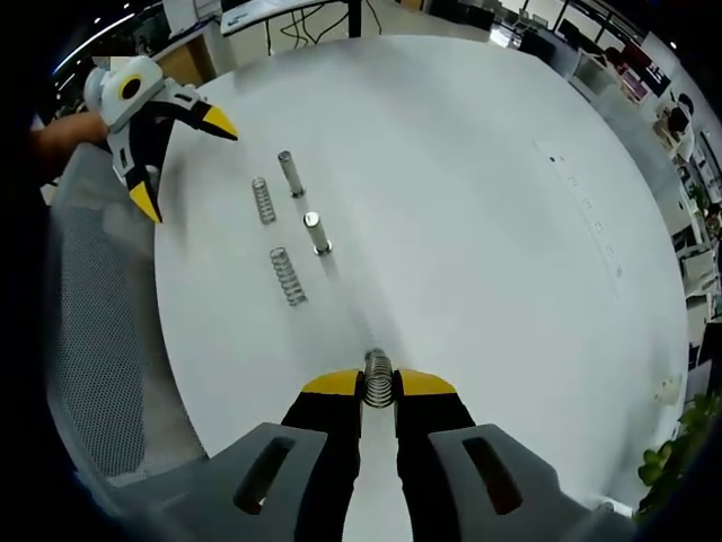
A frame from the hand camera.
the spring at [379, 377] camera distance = 11 cm
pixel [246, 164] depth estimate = 24 cm
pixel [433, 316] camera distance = 20 cm
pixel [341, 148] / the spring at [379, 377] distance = 24 cm
